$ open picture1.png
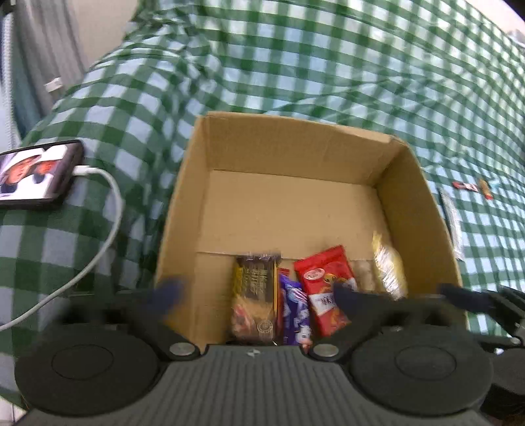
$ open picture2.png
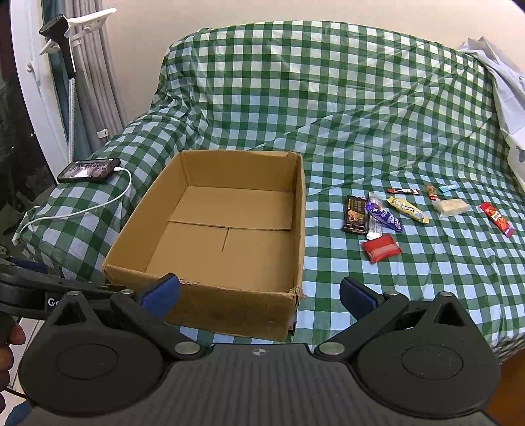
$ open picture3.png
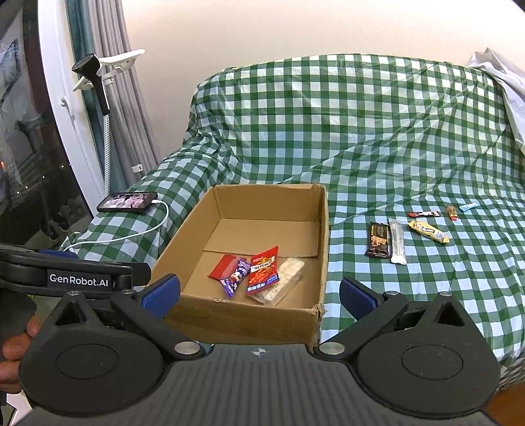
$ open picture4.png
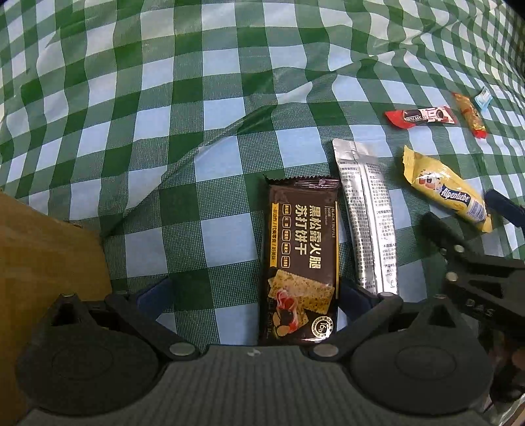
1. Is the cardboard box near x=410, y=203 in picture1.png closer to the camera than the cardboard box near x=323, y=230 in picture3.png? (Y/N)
Y.
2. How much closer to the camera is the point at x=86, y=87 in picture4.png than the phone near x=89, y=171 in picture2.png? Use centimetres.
25.0 centimetres.
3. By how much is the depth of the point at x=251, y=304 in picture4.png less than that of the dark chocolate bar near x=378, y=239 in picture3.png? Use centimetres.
37.8 centimetres.
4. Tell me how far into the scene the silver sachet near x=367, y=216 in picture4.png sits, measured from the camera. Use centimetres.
Around 14.7 centimetres.
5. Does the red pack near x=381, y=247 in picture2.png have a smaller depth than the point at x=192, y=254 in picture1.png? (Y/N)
N.
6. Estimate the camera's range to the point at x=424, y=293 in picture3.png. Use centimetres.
Around 38.5 centimetres.
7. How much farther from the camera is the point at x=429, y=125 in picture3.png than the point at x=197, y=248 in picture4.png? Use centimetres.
46.2 centimetres.
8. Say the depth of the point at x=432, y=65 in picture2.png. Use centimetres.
Around 53.7 centimetres.
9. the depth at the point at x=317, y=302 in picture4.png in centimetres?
Around 12.8 centimetres.
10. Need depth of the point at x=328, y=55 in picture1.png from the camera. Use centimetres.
Around 42.1 centimetres.
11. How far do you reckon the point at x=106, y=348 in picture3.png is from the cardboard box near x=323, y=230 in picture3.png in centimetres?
Around 41.8 centimetres.
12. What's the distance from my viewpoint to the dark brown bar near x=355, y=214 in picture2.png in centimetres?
Around 51.5 centimetres.
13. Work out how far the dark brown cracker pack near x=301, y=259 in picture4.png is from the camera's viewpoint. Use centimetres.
Around 13.4 centimetres.
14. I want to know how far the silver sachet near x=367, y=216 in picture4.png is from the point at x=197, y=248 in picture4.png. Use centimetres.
Around 11.2 centimetres.
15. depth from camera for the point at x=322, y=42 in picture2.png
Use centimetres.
Around 58.7 centimetres.
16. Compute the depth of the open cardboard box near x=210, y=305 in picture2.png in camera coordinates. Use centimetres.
Around 30.0 centimetres.
